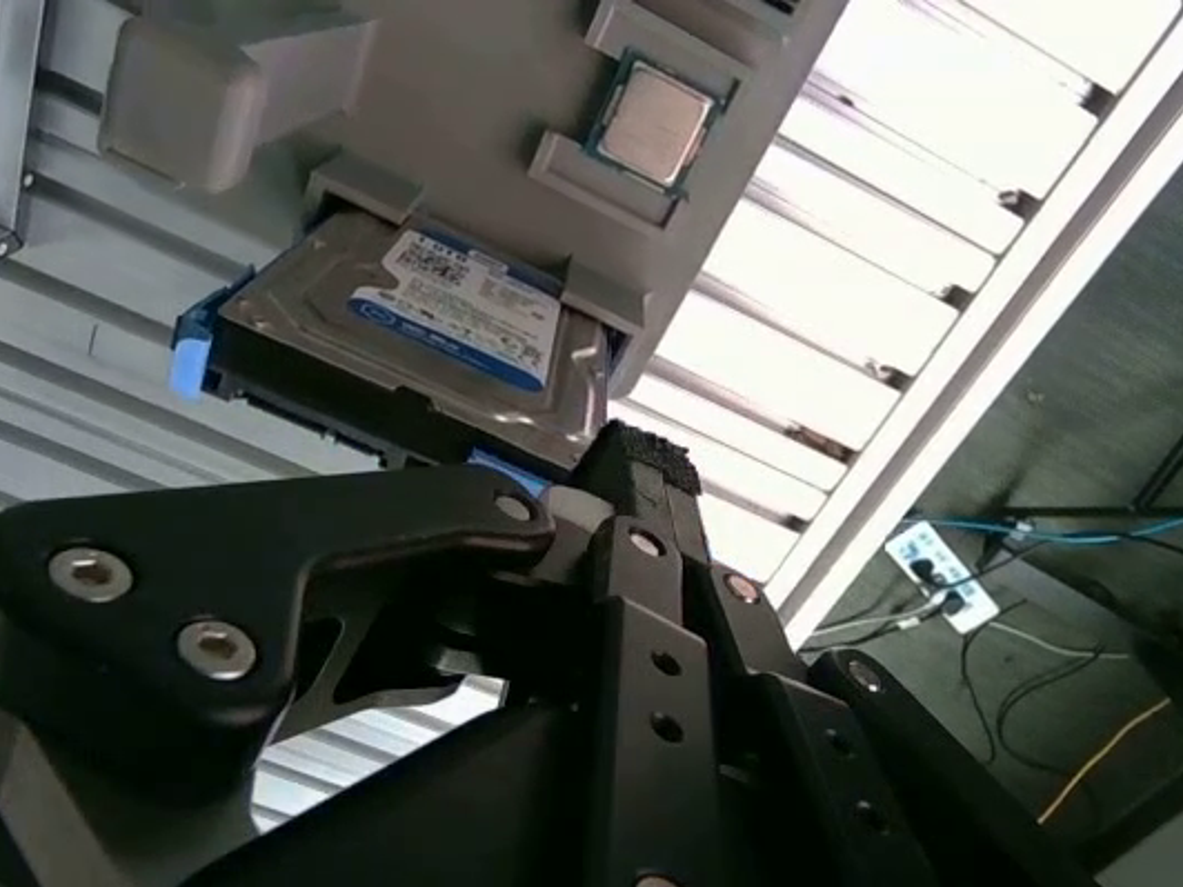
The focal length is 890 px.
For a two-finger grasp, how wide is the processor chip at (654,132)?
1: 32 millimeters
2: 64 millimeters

1: 32 millimeters

